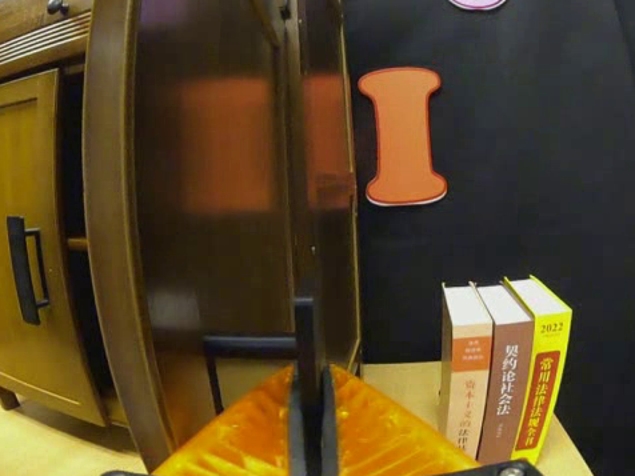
I need to know if the point at (190, 343) is closer than 9cm to the camera. Return a boolean.
false

i need the depth for the point at (480, 120)
75.7cm

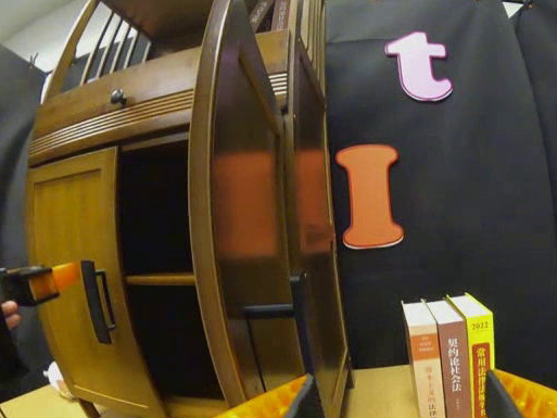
I need to know if the point at (296, 35) is closer than 95cm to the camera. Return a boolean.
true

i need the depth for the point at (537, 350)
68.4cm

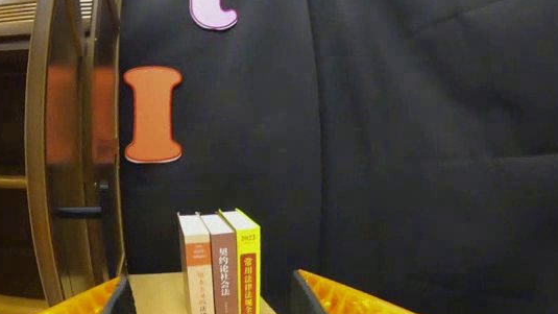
I need to know if the point at (360, 313) is closer than 5cm to the camera. Return a boolean.
false

i need the depth for the point at (212, 155)
93.2cm

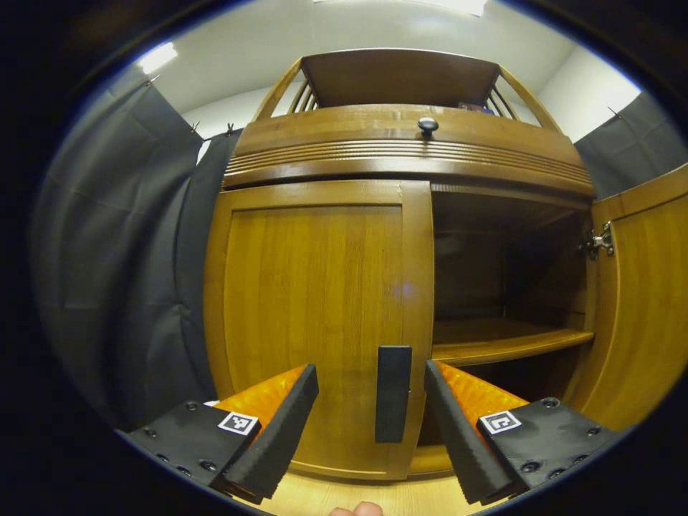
I need to know if the point at (374, 351) is closer than 40cm to the camera. Return a boolean.
true

i need the depth for the point at (206, 357)
83.1cm

